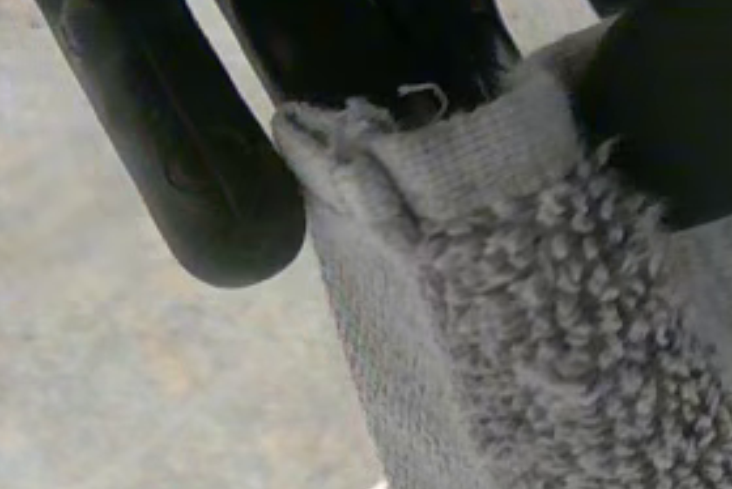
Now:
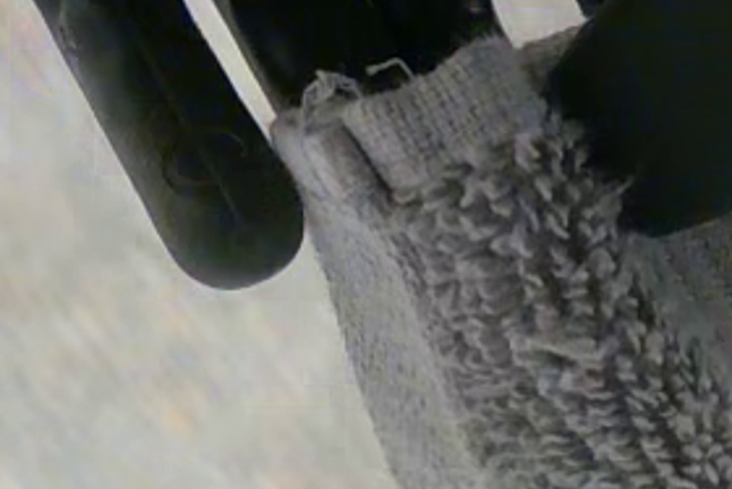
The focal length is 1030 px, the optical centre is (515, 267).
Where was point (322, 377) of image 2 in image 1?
[320, 337]
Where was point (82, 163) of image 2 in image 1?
[86, 127]
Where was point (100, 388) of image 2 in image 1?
[104, 344]
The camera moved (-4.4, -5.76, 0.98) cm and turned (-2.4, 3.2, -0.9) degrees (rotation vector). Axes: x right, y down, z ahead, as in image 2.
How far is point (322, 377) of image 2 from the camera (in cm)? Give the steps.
Same point in image 1: (320, 337)
Lens distortion: small
Without the rotation = (320, 337) rotated by (2.4, -3.2, 0.9) degrees = (259, 291)
Parallax in y = 291 - 377 = -86 px
Pixels from centre = 291 - 267 = 24 px
Depth = (focal length * move down - pixels from centre * move ahead) / parallax = (1030 * (-5.76) - 24 * 0.98) / (-86) = (-5932.8 - 23.52) / (-86) = -5956.32 / (-86) = 69.3 cm
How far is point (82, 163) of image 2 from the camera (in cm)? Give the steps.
Same point in image 1: (86, 127)
Lens distortion: small
Without the rotation = (86, 127) rotated by (2.4, -3.2, 0.9) degrees = (16, 71)
Parallax in y = 71 - 163 = -92 px
Pixels from centre = 71 - 267 = -196 px
Depth = (focal length * move down - pixels from centre * move ahead) / parallax = (1030 * (-5.76) - (-196) * 0.98) / (-92) = (-5932.8 - (-192.08)) / (-92) = -5740.72 / (-92) = 62.4 cm
